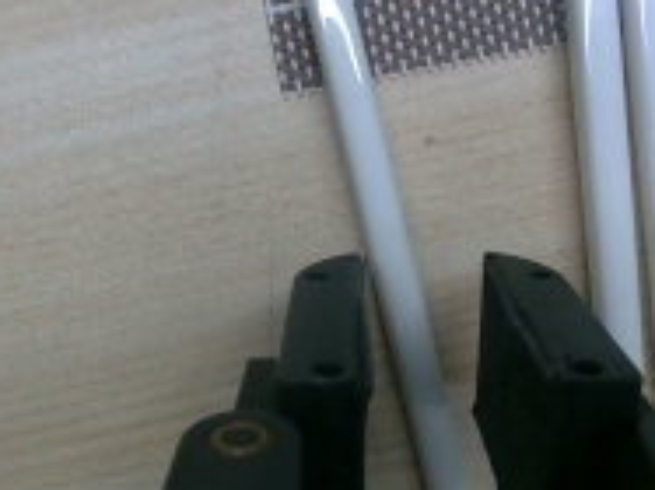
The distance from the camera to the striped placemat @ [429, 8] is 115mm.
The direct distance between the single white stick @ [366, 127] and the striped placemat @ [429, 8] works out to 21mm.
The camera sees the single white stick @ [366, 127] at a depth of 112mm.
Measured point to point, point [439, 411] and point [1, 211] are 71mm apart.
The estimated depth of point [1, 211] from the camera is 114mm.
